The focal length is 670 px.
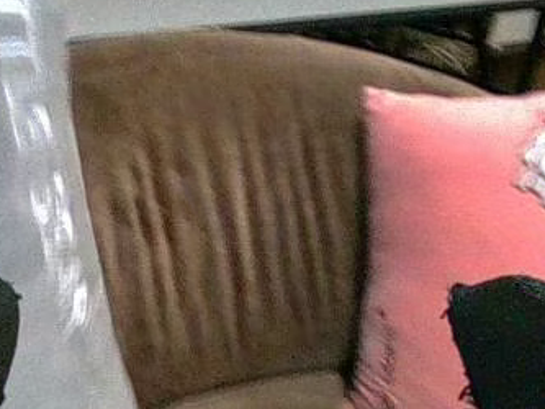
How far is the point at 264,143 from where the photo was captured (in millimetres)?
713

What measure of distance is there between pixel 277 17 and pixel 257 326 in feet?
1.394

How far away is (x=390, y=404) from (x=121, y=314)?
27.3 centimetres

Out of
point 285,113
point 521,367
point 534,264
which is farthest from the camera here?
point 285,113

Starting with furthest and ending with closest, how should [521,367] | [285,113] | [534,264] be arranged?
[285,113] → [534,264] → [521,367]

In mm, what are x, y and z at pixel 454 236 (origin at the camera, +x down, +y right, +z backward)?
(30, 161, -625)

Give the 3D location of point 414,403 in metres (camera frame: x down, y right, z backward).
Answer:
(0.186, 0.131, -0.638)

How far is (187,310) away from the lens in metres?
0.675

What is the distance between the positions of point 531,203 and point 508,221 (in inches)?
0.93

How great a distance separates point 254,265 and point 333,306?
0.115 meters

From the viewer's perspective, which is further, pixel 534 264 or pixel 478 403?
pixel 534 264

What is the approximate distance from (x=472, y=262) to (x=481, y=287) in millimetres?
532

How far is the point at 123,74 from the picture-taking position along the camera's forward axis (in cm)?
65.7

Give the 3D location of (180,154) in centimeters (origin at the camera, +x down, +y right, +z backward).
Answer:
(-5.0, -9.2, -66.5)

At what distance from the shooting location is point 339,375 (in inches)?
30.49

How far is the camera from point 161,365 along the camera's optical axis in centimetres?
67.8

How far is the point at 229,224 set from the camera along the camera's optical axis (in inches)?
27.18

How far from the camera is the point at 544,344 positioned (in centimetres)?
8.6

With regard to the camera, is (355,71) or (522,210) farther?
(355,71)

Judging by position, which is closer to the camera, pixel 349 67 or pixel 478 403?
pixel 478 403

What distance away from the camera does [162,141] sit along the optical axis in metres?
0.657

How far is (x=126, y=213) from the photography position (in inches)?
24.70
